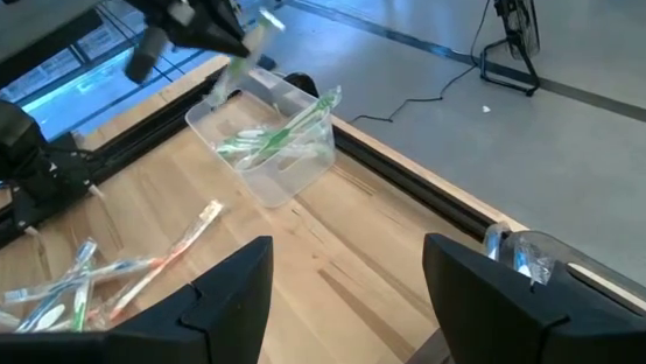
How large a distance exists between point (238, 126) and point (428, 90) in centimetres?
153.1

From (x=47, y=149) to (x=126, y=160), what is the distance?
0.124m

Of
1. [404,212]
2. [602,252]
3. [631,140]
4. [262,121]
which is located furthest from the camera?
[631,140]

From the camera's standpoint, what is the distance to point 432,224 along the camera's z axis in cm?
41.1

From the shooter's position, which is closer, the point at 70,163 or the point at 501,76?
the point at 70,163

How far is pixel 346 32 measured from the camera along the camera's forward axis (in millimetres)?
2590

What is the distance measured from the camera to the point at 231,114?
0.649 metres

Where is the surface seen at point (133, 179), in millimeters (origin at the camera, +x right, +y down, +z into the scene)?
(-308, -5, 605)

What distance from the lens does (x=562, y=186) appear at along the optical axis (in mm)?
1386

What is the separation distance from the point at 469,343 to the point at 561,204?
1.502 m

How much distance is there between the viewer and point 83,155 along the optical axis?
2.120 ft

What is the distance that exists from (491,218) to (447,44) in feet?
6.735

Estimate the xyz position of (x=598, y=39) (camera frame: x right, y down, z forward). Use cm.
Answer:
(137.6, -71.3, 187.3)

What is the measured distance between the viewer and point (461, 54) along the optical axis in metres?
2.081

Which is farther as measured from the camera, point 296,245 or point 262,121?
point 262,121

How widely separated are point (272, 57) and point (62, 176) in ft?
7.265

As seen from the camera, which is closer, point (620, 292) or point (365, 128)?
point (620, 292)

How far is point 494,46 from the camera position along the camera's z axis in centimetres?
199.5

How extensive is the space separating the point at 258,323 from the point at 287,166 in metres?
0.420

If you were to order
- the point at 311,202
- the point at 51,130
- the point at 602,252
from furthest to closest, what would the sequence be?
the point at 51,130, the point at 602,252, the point at 311,202

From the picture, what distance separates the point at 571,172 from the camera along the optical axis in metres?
1.412

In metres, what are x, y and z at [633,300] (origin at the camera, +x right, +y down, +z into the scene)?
(0.218, 0.083, 0.263)

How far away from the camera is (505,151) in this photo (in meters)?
1.555
